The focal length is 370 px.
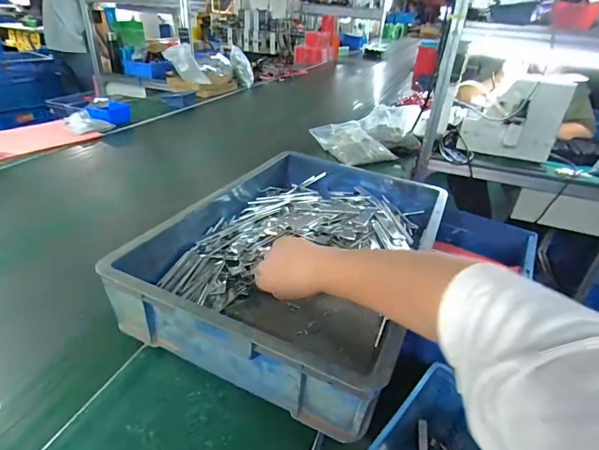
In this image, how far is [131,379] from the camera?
50.6 centimetres

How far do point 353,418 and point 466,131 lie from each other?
139.1 cm

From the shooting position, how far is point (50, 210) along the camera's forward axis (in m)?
1.230

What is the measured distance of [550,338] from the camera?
0.876 feet

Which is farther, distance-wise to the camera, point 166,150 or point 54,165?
point 166,150

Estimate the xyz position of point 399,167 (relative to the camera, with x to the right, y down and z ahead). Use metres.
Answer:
(0.362, -0.207, 1.332)

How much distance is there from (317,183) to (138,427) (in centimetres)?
65.8

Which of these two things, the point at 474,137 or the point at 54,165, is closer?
the point at 54,165

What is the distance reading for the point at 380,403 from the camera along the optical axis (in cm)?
114.3

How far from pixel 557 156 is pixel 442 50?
0.643m

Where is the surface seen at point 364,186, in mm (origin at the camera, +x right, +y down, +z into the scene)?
(163, -97, 927)

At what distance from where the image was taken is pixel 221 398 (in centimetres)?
49.7

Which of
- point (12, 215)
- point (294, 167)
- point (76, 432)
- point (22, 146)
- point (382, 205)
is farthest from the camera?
point (22, 146)

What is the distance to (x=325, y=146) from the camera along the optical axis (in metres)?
1.446

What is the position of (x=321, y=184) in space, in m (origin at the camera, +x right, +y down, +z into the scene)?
(0.057, -0.104, 0.951)

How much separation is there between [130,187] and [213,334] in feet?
4.013

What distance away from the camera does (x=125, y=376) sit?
51.0 centimetres

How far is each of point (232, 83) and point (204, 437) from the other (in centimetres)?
216.4

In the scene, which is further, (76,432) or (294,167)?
(294,167)

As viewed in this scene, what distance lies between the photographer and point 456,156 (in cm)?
149.2

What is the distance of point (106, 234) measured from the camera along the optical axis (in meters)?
1.394

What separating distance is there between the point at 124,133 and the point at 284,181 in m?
0.854

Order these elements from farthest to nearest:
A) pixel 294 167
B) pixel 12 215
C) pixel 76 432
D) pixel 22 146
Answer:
pixel 22 146, pixel 12 215, pixel 294 167, pixel 76 432
